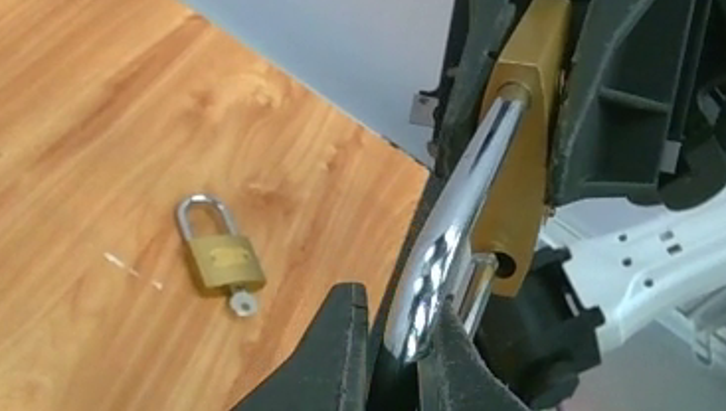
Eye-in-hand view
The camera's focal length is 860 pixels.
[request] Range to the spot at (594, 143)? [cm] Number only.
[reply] 20.9
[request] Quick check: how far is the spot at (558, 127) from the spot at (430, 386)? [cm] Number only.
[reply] 9.5
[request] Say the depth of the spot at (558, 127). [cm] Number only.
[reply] 17.9
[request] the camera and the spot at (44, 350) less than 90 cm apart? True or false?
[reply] True.
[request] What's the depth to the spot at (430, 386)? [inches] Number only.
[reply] 3.8
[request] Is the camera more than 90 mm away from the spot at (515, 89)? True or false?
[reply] True.
